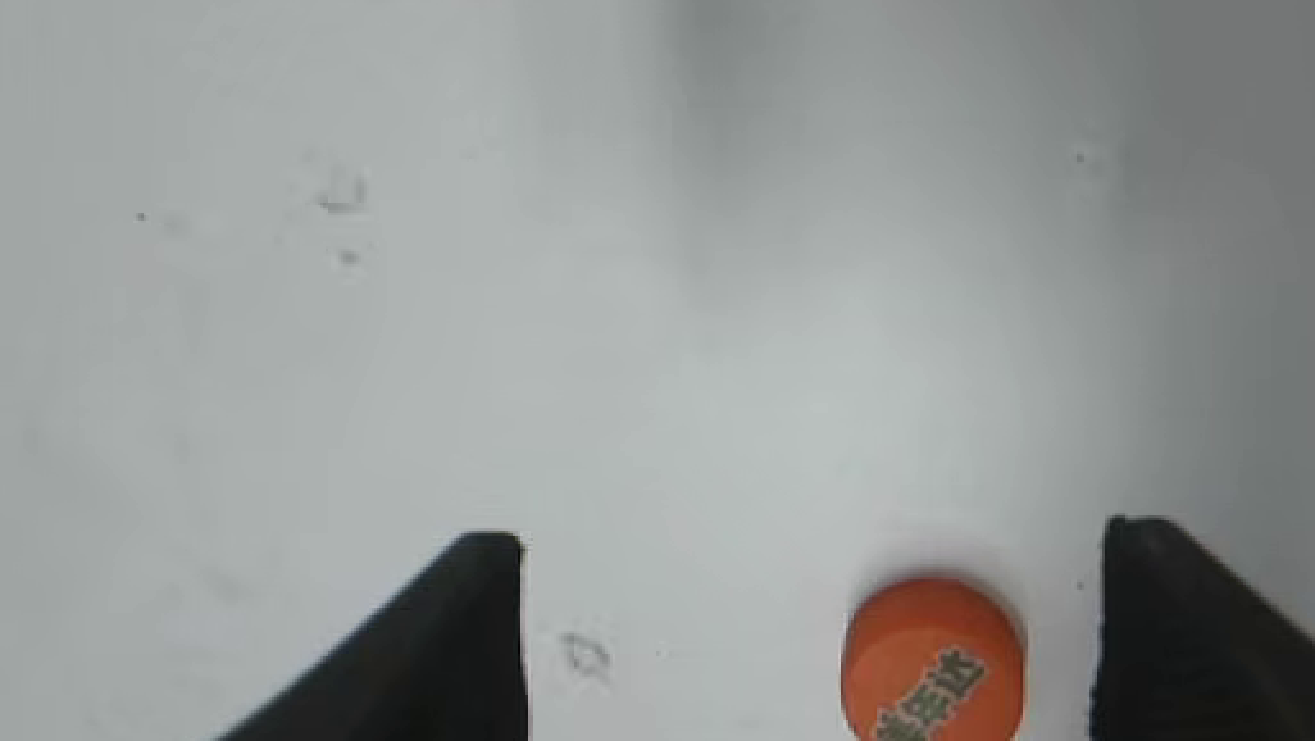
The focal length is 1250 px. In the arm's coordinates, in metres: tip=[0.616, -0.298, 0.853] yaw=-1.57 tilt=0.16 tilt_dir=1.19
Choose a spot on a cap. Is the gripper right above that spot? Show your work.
Cap: pixel (931, 678)
Spot straight below the gripper: (878, 356)
Offset right in the picture: about 0.010 m
Offset up in the picture: about -0.050 m
Picture right, in the arm's axes = (cos(yaw), sin(yaw)) = (cos(-1.57), sin(-1.57)) = (0.001, -1.000)
Picture up, in the arm's axes = (-sin(yaw), cos(yaw)) = (1.000, 0.001)
Move = offset right * picture right + offset up * picture up = 0.010 * (0.001, -1.000) + (-0.050) * (1.000, 0.001) = (-0.050, -0.010) m
Goal = tip + move = (0.616, -0.298) + (-0.050, -0.010) = (0.566, -0.308) m
Distance to move = sqrt((-0.050)^2 + (-0.010)^2) = 0.051 m
Lined up (within 0.02 m)? 0.051 >= 0.02, so no
